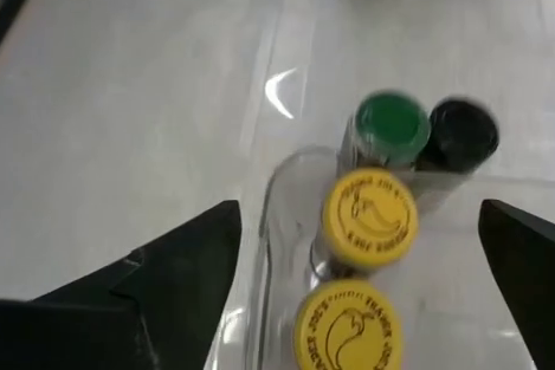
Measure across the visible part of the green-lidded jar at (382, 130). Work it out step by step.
Real size ≈ 4.9 cm
Endpoints: (344, 133), (428, 127)
Size in the image = √((428 − 344)² + (133 − 127)²) = 84 px
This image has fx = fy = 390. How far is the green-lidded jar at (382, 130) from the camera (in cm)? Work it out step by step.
Distance = focal length × real size / size in the image = 390 × 4.9 / 84 = 22.8 cm
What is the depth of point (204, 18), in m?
0.382
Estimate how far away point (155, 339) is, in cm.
6.2
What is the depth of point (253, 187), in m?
0.312
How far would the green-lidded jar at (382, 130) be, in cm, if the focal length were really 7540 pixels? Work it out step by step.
Distance = focal length × real size / size in the image = 7540 × 4.9 / 84 = 439.8 cm
